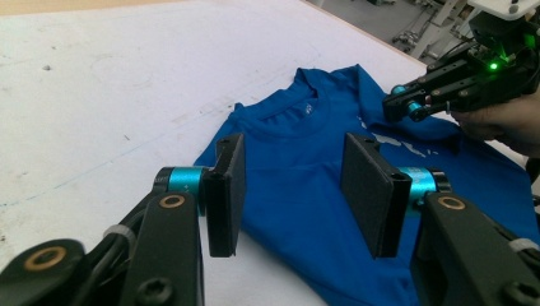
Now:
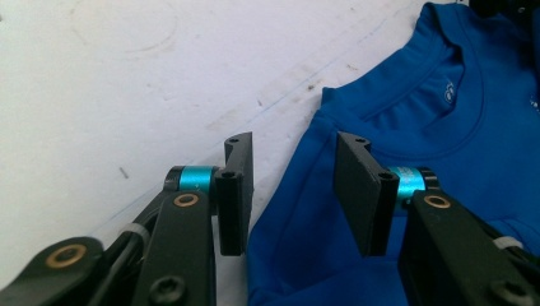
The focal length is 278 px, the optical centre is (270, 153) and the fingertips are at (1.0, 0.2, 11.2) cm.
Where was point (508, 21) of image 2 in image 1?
[347, 78]
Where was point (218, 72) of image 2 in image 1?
[177, 97]
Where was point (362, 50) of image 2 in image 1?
[260, 90]
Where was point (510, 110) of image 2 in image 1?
[343, 119]
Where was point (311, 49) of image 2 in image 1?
[231, 89]
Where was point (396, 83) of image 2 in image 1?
[278, 105]
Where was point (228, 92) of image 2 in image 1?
[183, 106]
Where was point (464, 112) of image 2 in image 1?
[317, 119]
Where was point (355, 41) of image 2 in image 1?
[257, 86]
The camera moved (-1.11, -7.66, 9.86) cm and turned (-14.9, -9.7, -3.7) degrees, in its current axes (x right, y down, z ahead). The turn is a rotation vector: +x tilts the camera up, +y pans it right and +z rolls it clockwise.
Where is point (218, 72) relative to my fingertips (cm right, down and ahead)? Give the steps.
Match in image 1: (177, 97)
Lens distortion: small
Corrected for the turn = (177, 97) rotated by (14.9, 9.7, 3.7) degrees = (227, 15)
Disparity in y = 15 - 72 = -57 px
Pixels from centre = 15 - 153 = -138 px
Depth = (focal length · move down - pixels from centre · move ahead) / disparity = (278 · (-7.66) - (-138) · 9.86) / (-57) = (-2129.48 - (-1360.68)) / (-57) = -768.8 / (-57) = 13.5 cm
Right of the camera = (x - centre x) · depth / focal length = (218 - 270) · 13.5 / 278 = -2.5 cm
Down from the camera = (y - centre y) · depth / focal length = (72 - 153) · 13.5 / 278 = -3.9 cm
Offset = (right, down, depth) - fingertips = (-2.5, -3.9, 13.5) - (1.0, 0.2, 11.2) = (-3.5, -4.1, 2.3) cm
Between the fingers? no
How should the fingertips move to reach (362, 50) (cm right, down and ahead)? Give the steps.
Match in image 1: (260, 90)
Lens distortion: small
Corrected for the turn = (260, 90) rotated by (14.9, 9.7, 3.7) degrees = (316, 7)
Disparity in x = 316 - 362 = -46 px
Pixels from centre = 316 - 270 = 46 px
Depth = (focal length · move right - pixels from centre · move ahead) / disparity = (278 · (-1.11) - 46 · 9.86) / (-46) = (-308.58 - 453.56) / (-46) = -762.14 / (-46) = 16.6 cm
Right of the camera = (x - centre x) · depth / focal length = (362 - 270) · 16.6 / 278 = 5.5 cm
Down from the camera = (y - centre y) · depth / focal length = (50 - 153) · 16.6 / 278 = -6.2 cm
Offset = (right, down, depth) - fingertips = (5.5, -6.2, 16.6) - (1.0, 0.2, 11.2) = (4.5, -6.4, 5.4) cm
Between the fingers? no
